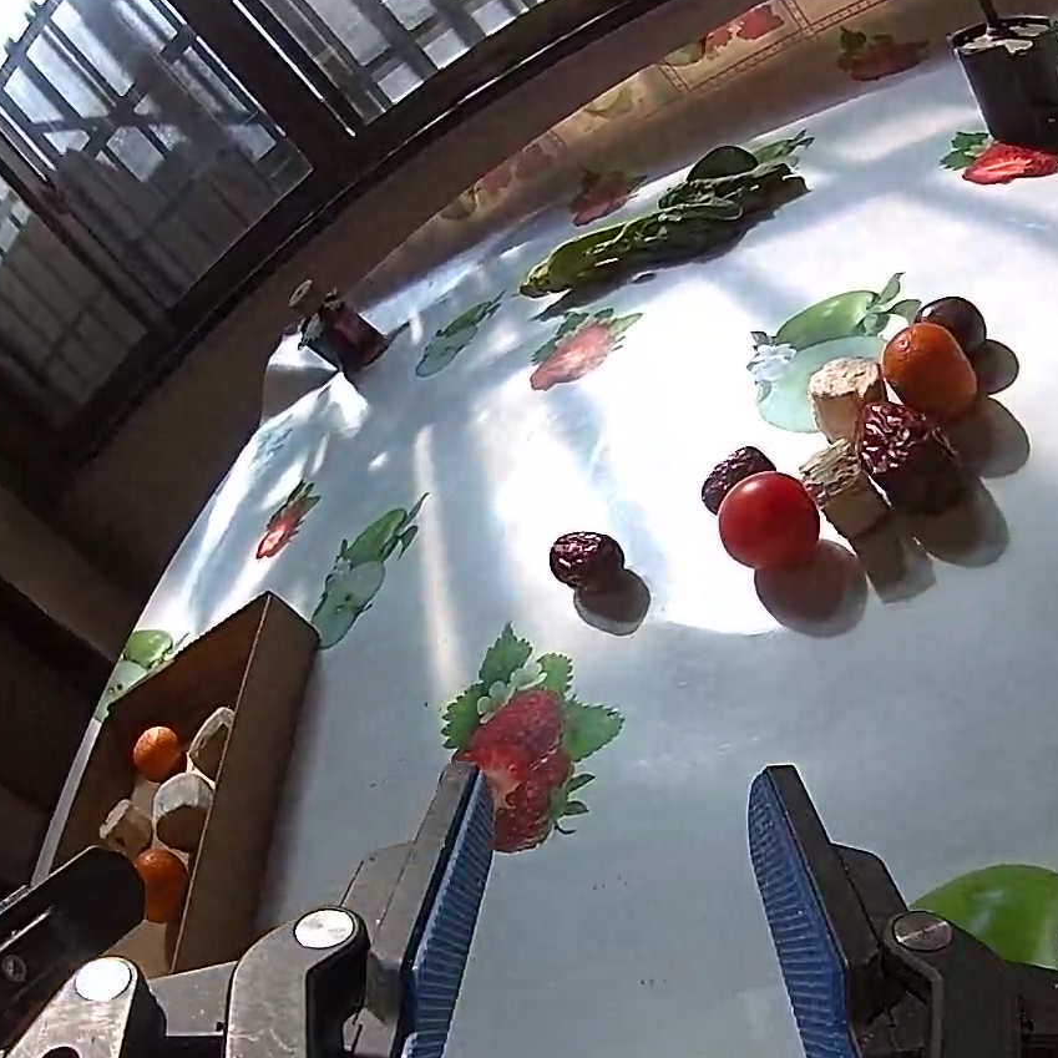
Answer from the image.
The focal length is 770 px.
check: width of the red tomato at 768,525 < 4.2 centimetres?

yes

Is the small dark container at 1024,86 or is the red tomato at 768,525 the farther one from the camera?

small dark container

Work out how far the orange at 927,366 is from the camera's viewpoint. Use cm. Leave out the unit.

21.7

